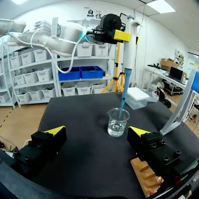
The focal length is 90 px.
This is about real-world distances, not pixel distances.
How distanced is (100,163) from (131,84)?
8.552 feet

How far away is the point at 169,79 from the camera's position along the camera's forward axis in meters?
1.364

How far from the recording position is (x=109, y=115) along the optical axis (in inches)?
10.15

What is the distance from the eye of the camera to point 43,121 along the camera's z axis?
317 millimetres

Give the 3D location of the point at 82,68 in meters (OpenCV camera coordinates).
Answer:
(-0.388, -0.698, 1.870)

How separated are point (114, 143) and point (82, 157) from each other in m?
0.110

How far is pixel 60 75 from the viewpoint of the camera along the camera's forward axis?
4.766 feet

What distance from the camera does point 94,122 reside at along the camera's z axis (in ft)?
1.121

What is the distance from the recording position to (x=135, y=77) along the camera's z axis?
2.431 m

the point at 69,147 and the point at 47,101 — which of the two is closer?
the point at 69,147

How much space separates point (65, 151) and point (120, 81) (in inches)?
87.37

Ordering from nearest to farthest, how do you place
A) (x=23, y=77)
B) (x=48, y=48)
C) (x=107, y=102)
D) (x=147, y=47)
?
(x=48, y=48) < (x=107, y=102) < (x=23, y=77) < (x=147, y=47)

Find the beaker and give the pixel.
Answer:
[118, 122]

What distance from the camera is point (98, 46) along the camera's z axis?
1.364 metres

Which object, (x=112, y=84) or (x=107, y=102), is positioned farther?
(x=112, y=84)

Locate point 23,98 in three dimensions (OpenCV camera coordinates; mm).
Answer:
(-1717, -16, 1411)

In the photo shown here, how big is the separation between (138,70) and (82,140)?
2.688 meters

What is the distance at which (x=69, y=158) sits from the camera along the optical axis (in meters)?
0.199
